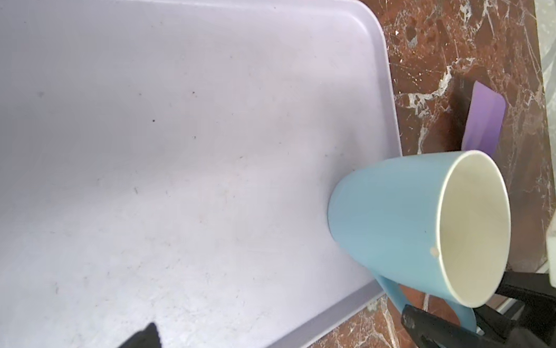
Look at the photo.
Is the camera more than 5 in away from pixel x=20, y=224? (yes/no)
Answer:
Yes.
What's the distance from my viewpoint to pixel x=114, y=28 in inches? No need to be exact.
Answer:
8 in.
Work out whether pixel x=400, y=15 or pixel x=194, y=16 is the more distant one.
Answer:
Pixel x=400, y=15.
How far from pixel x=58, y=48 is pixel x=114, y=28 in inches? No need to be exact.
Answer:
1 in.
